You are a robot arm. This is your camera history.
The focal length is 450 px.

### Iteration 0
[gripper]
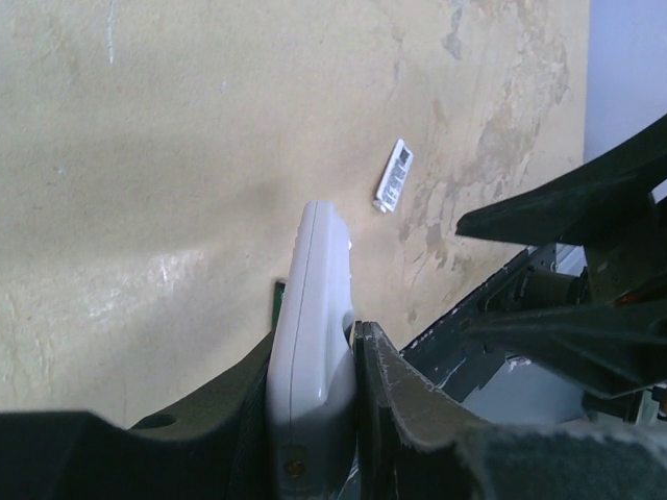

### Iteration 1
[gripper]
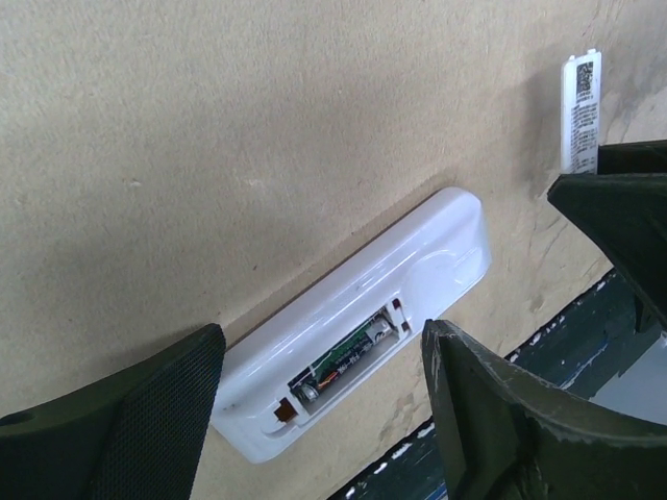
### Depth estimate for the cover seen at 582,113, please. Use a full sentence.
The z-distance from the camera to the cover seen at 582,113 is 17.5cm.

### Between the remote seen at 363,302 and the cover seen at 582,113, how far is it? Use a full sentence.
Between the cover seen at 582,113 and the remote seen at 363,302, the distance is 11.7cm.

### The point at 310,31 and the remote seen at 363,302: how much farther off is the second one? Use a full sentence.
The depth offset of the remote seen at 363,302 relative to the point at 310,31 is 2.5cm.

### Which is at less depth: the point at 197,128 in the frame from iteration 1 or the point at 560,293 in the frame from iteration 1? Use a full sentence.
Out of the point at 197,128 in the frame from iteration 1 and the point at 560,293 in the frame from iteration 1, closest to the camera is the point at 197,128 in the frame from iteration 1.

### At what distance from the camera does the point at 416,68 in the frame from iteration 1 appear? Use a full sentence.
The camera is separated from the point at 416,68 in the frame from iteration 1 by 16.1cm.

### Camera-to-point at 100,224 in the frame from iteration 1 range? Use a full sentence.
The camera is separated from the point at 100,224 in the frame from iteration 1 by 12.5cm.

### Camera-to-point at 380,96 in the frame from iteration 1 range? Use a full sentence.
The picture puts the point at 380,96 in the frame from iteration 1 at a depth of 15.8cm.

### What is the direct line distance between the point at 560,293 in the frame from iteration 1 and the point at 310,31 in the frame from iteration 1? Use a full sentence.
The vector from the point at 560,293 in the frame from iteration 1 to the point at 310,31 in the frame from iteration 1 has a length of 23.0cm.

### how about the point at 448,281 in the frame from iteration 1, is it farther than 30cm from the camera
no

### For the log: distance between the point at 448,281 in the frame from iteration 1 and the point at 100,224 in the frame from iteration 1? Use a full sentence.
The estimated distance from the point at 100,224 in the frame from iteration 1 to the point at 448,281 in the frame from iteration 1 is 12.6cm.

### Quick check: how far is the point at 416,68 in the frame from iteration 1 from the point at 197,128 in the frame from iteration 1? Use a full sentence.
The Euclidean distance from the point at 416,68 in the frame from iteration 1 to the point at 197,128 in the frame from iteration 1 measures 8.2cm.

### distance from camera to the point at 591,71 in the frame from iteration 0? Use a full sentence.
The camera sees the point at 591,71 in the frame from iteration 0 at a depth of 65.0cm.

